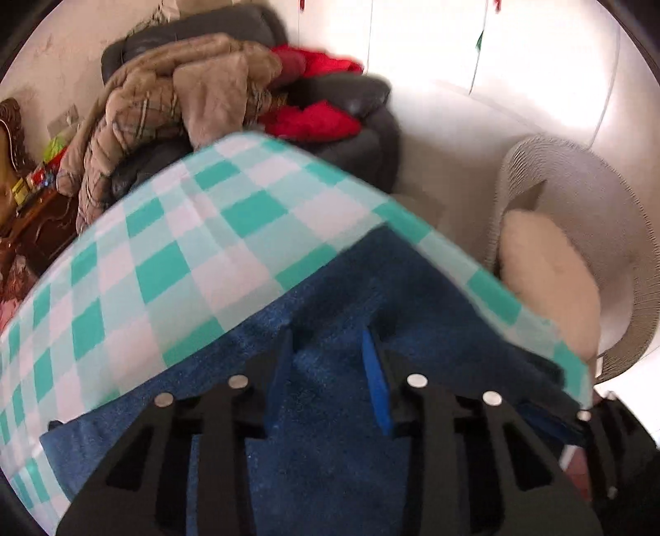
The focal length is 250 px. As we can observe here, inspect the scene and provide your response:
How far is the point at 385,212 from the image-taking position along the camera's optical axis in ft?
0.787

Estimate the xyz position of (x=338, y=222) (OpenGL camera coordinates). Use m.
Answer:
(0.008, 0.045, -0.232)

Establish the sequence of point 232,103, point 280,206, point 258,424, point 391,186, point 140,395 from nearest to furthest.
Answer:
point 258,424 → point 140,395 → point 280,206 → point 232,103 → point 391,186

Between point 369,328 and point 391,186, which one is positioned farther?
point 391,186

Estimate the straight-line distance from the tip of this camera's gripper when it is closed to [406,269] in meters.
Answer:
0.058

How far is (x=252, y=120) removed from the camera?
2.262ft

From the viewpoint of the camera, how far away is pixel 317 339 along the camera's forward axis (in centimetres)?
12.4

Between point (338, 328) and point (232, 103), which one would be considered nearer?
point (338, 328)

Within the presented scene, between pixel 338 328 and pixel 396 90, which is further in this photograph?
pixel 396 90

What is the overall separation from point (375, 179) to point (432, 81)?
16.18 inches

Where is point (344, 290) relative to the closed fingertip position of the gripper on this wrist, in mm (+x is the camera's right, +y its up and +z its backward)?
(8, 24, -5)

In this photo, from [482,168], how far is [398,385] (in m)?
0.854

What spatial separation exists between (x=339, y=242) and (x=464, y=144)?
74.0 centimetres

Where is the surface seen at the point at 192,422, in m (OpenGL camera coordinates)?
(-0.043, -0.047, -0.060)

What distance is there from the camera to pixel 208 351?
0.117m

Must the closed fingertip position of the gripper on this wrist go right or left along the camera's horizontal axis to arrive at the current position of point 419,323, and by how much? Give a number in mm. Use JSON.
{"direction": "right", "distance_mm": 48}

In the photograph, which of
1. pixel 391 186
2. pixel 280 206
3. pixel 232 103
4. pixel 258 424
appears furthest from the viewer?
pixel 391 186

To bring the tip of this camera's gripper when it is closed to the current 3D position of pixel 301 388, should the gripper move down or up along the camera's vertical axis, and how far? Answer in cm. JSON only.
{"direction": "down", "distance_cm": 2.2}

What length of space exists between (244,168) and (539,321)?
37.0cm

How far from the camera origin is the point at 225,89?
17.47 inches

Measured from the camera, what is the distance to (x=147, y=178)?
0.397 meters

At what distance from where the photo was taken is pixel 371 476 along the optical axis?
9.2cm

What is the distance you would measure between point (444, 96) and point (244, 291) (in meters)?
0.833

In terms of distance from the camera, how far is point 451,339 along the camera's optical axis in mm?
123

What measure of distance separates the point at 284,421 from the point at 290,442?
0.011 meters

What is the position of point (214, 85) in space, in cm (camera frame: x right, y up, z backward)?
(-26.9, 42.8, -42.8)

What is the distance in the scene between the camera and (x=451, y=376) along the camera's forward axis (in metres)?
0.115
